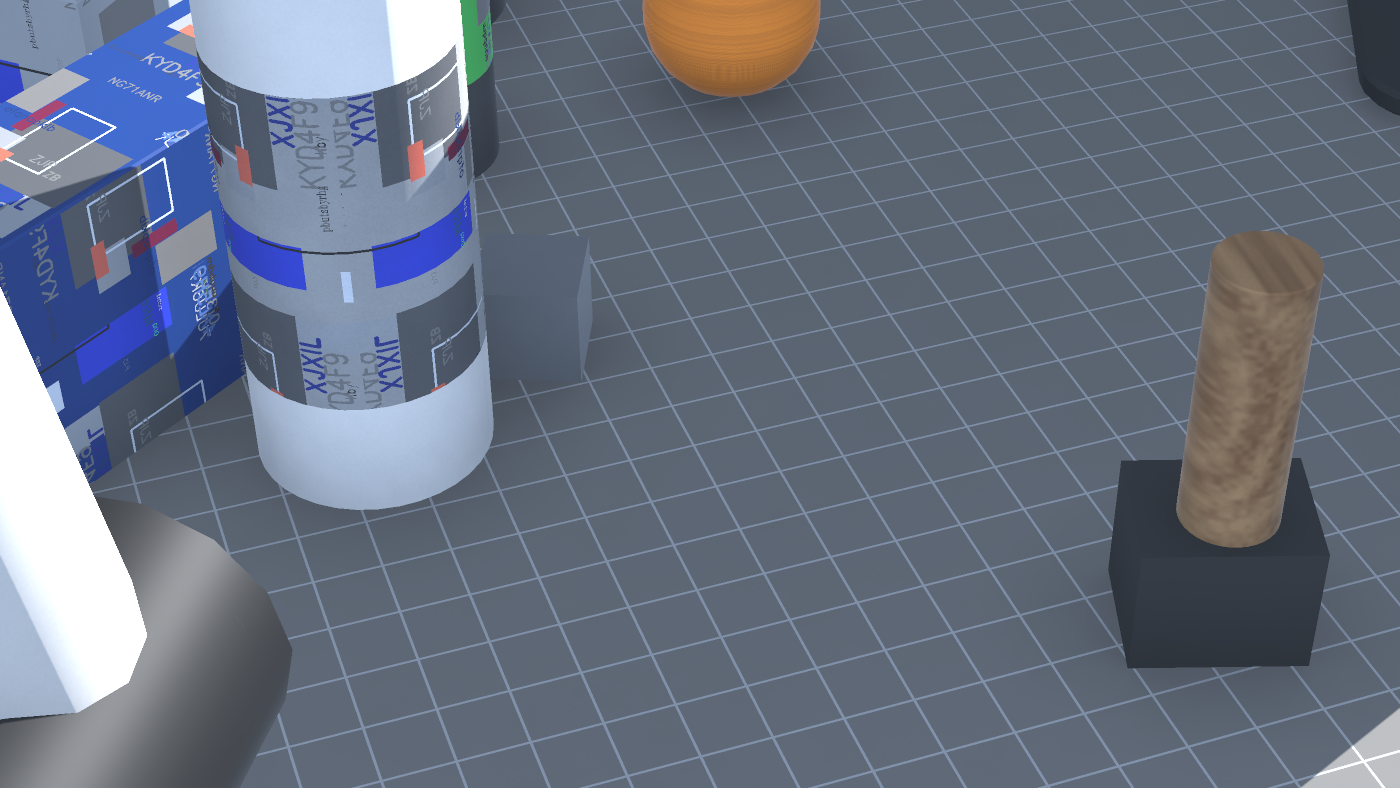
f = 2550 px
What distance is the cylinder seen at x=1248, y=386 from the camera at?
67.6 centimetres

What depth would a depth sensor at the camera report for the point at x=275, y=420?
78.5 centimetres

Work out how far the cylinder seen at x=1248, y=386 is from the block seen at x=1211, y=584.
6.8 centimetres

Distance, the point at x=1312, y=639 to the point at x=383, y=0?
31.8 centimetres

